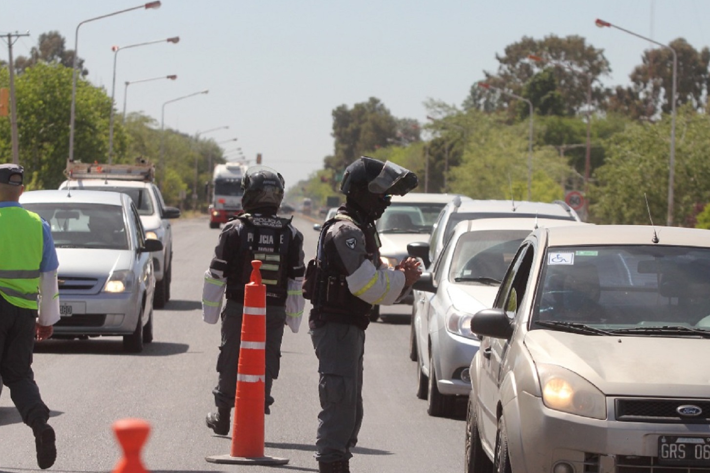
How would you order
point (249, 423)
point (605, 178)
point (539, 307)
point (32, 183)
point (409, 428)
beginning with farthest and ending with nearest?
point (605, 178) > point (32, 183) > point (409, 428) > point (249, 423) > point (539, 307)

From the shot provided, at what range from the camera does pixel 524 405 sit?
640cm

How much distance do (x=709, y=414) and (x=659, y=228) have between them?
1.93 m

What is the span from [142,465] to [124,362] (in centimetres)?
1143

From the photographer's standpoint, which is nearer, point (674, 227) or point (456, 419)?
point (674, 227)

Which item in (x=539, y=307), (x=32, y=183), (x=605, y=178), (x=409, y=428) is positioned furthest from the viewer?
(x=605, y=178)

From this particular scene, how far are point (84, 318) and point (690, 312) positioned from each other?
30.0 ft

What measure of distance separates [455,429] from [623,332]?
374cm

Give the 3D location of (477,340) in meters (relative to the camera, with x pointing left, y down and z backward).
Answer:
(-0.96, 0.81, -10.84)

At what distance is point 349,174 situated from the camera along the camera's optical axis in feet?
23.6

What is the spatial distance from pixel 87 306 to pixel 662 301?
8934mm

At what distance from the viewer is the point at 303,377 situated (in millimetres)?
13645

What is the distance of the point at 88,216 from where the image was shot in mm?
16702

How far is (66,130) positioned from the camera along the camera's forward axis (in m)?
62.7

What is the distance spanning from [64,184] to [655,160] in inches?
2085

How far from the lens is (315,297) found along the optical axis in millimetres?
7287

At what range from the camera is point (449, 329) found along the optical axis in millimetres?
10982

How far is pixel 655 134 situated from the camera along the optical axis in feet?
241

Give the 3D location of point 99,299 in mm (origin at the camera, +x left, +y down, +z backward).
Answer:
(2765, 686, -14974)

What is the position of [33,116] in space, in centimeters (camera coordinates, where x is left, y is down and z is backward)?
(1444, -539, -6221)

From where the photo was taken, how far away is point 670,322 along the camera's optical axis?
7.11m

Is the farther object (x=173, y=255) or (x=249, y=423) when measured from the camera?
(x=173, y=255)

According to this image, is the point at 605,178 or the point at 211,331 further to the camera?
the point at 605,178
